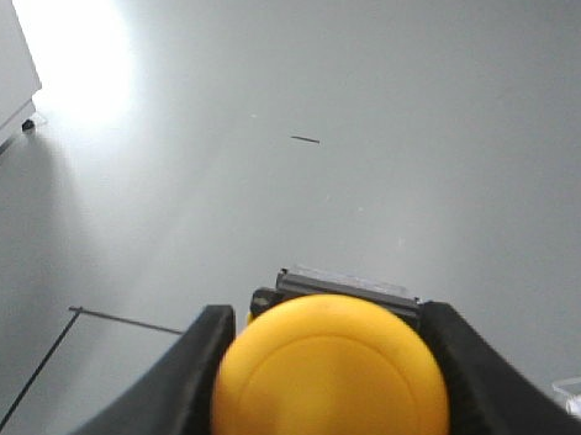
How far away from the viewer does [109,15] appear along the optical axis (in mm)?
2425

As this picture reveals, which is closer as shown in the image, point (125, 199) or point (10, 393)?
point (10, 393)

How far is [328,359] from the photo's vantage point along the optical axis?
98 mm

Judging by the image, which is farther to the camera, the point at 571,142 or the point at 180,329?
the point at 571,142

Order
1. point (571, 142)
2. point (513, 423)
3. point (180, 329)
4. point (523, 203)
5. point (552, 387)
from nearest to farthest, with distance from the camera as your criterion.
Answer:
point (513, 423)
point (552, 387)
point (180, 329)
point (523, 203)
point (571, 142)

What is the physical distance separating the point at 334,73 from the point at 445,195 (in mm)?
687

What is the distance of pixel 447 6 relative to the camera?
245.2 centimetres

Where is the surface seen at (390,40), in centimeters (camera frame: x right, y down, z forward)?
(37.6, -67.0, 226.3)

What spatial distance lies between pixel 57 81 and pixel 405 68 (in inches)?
46.70

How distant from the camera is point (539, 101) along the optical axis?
6.463 ft

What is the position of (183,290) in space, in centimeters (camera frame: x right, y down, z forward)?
(-24.9, 17.0, 145.1)

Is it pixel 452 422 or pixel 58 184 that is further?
pixel 58 184

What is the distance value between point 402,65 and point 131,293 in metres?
1.25

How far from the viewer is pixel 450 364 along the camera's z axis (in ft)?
0.31

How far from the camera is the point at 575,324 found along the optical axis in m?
1.36

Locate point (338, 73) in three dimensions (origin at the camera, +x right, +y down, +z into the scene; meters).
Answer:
(0.168, -0.505, 2.109)

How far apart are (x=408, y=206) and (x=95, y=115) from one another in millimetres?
1027

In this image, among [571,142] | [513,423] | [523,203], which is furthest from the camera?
[571,142]

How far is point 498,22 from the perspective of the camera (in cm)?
234.8

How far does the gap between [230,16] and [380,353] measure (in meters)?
2.46

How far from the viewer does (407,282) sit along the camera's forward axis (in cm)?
145.0

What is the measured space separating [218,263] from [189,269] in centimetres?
7.1

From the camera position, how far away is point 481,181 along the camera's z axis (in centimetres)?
169.9
